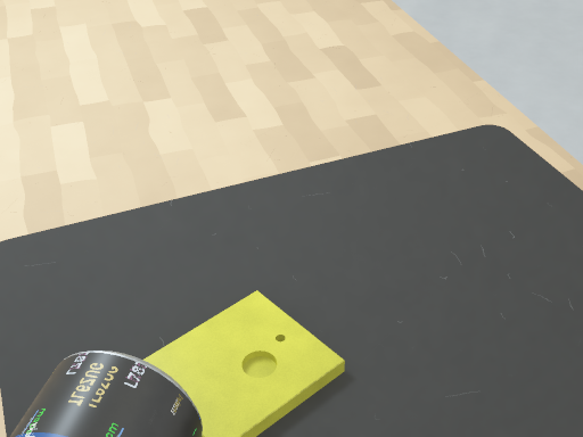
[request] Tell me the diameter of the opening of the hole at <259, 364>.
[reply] roughly 1.9 cm
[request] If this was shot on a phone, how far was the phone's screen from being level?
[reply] roughly 52 degrees
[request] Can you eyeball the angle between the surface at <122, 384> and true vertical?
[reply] roughly 74 degrees
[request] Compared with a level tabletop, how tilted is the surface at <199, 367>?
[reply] roughly 0 degrees
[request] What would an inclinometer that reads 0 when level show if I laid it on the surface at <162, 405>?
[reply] roughly 46 degrees
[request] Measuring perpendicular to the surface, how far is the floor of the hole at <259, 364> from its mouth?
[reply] roughly 0.5 cm
